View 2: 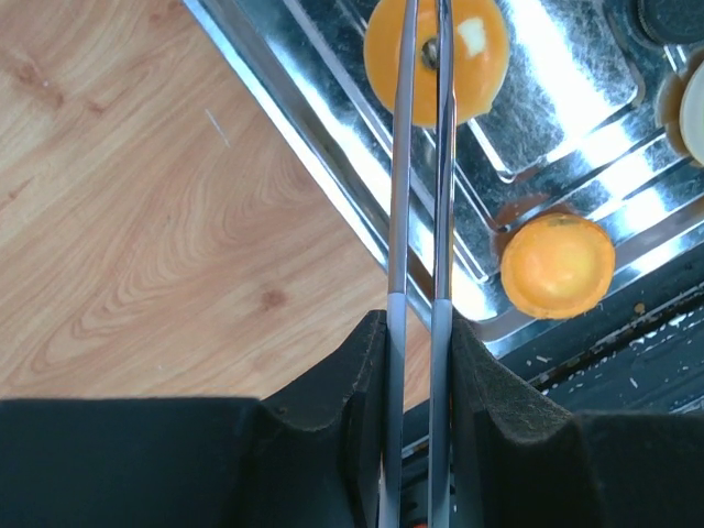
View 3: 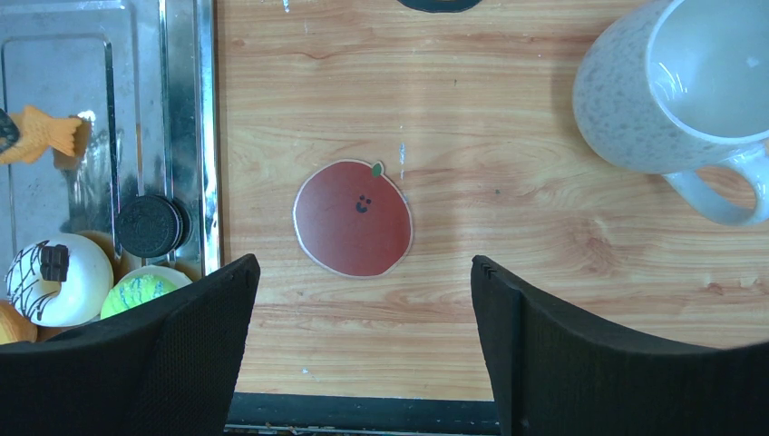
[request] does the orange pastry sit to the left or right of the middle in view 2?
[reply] right
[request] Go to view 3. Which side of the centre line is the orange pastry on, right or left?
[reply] left
